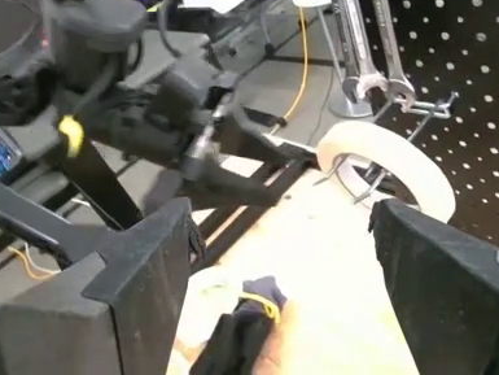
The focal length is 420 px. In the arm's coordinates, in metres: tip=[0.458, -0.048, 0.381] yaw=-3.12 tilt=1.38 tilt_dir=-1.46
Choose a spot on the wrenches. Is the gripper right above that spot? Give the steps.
Wrenches: pixel (351, 4)
Going straight down, the gripper lands: below the picture
Offset right in the picture ≈ 0.057 m
Offset up in the picture ≈ 0.218 m
Picture right, in the arm's axes = (cos(yaw), sin(yaw)) = (cos(-3.12), sin(-3.12)) = (-1.000, -0.022)
Picture up, in the arm's axes = (-sin(yaw), cos(yaw)) = (0.022, -1.000)
Move = offset right × picture right + offset up × picture up = 0.057 × (-1.000, -0.022) + 0.218 × (0.022, -1.000) = (-0.052, -0.219) m
Goal = tip + move = (0.458, -0.048) + (-0.052, -0.219) = (0.406, -0.267) m
Distance to move = √((-0.052)² + (-0.219)²) = 0.225 m
Lined up (within 0.02 m)? 0.225 ≥ 0.02, so no
